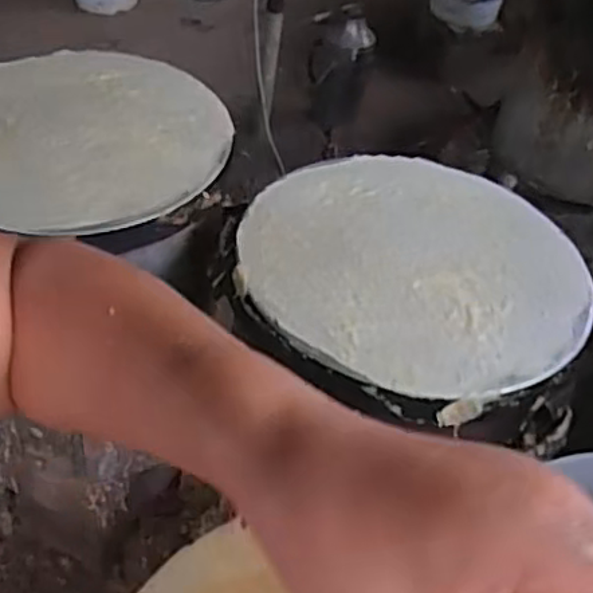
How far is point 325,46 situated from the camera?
2294 mm

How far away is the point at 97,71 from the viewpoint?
40.45 inches

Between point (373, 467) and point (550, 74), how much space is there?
1602mm

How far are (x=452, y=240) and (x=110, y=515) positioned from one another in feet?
2.286

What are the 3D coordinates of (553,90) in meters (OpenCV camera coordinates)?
(0.521, -0.420, 1.650)

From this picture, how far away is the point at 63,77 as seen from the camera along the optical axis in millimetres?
1009

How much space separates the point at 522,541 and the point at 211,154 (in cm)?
79.4

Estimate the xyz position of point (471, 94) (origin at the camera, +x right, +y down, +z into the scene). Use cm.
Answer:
(51.6, -60.0, 239.1)

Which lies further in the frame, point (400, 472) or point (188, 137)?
point (188, 137)

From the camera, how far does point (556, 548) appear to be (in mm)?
163

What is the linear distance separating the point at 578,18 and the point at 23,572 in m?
1.462

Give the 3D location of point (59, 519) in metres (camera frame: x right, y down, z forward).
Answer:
(-0.431, 0.405, 1.385)

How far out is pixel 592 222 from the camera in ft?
5.938

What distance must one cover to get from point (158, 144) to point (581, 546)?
832 mm

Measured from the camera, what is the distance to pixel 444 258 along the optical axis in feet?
2.746

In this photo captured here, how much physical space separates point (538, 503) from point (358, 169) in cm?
80.2

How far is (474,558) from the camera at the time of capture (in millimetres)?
168

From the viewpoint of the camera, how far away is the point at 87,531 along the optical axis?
138.6 centimetres

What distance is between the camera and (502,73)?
2329 millimetres
